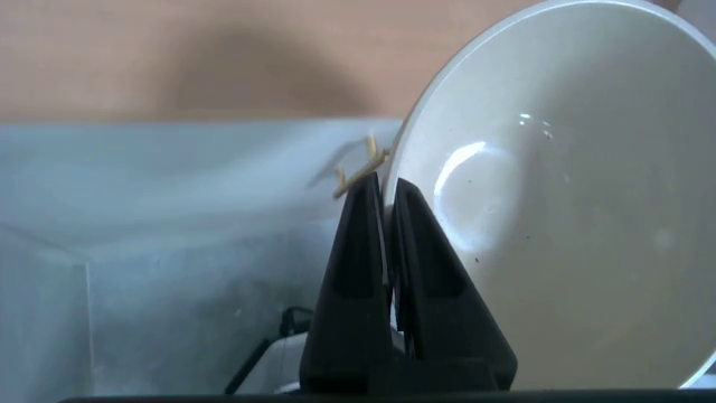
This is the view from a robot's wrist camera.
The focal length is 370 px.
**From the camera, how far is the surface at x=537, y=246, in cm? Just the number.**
16.1

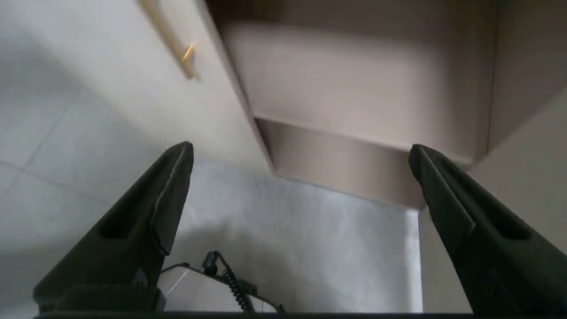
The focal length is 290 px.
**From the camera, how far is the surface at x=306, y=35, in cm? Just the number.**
54.5

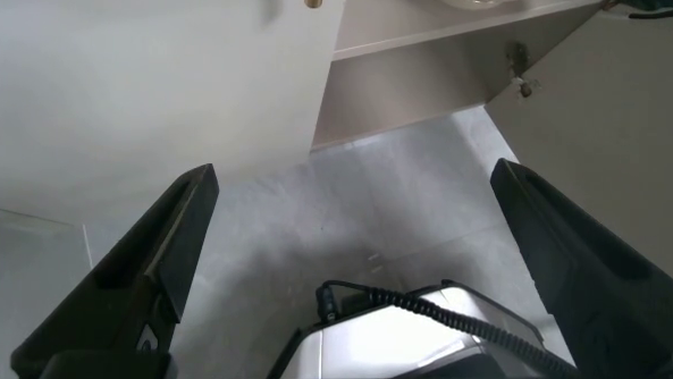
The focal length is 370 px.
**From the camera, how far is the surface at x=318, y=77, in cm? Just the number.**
37.9

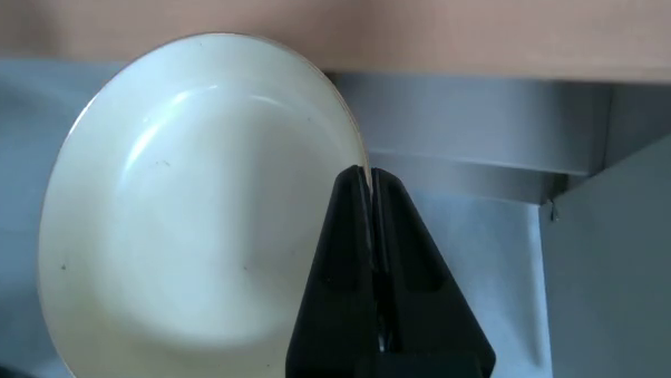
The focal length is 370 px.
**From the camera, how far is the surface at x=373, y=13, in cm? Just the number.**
21.3

